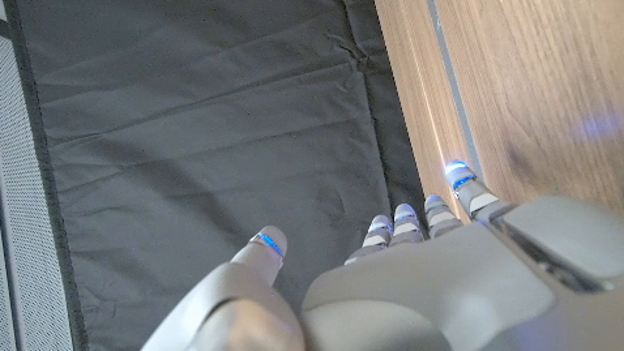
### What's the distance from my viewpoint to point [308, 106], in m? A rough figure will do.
approximately 0.61 m

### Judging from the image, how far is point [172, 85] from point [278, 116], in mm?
approximately 251 mm

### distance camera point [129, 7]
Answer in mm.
approximately 692 mm

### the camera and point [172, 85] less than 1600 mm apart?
yes

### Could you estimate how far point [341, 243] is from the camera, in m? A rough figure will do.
approximately 0.60 m

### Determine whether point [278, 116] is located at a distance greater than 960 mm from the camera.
no

